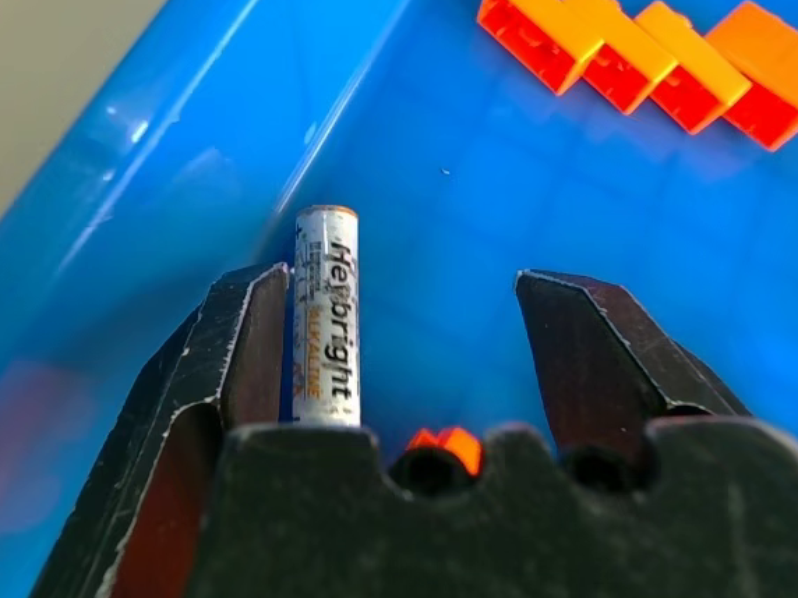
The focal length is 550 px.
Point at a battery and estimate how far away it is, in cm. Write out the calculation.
Pixel: (327, 314)
Edges: (293, 315), (357, 315)
Apparent span = 357 - 293 = 64 px
True span ≈ 1.4 cm
Distance = focal length · true span / apparent span = 550 · 1.4 / 64 = 12.0 cm
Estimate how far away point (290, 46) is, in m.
0.108
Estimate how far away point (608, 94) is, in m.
0.147
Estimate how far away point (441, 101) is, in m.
0.150
